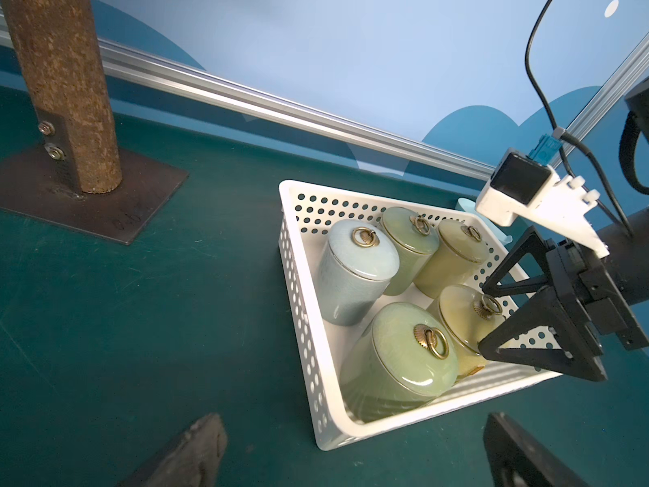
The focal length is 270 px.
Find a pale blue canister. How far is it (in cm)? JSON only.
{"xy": [359, 261], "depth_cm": 24.9}
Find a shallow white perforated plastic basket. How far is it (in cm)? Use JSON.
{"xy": [316, 207], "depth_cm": 33.3}
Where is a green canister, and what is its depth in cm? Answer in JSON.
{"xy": [407, 229], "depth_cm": 31.1}
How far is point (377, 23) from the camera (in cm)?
42.5
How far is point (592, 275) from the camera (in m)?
0.18
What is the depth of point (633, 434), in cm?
38.0
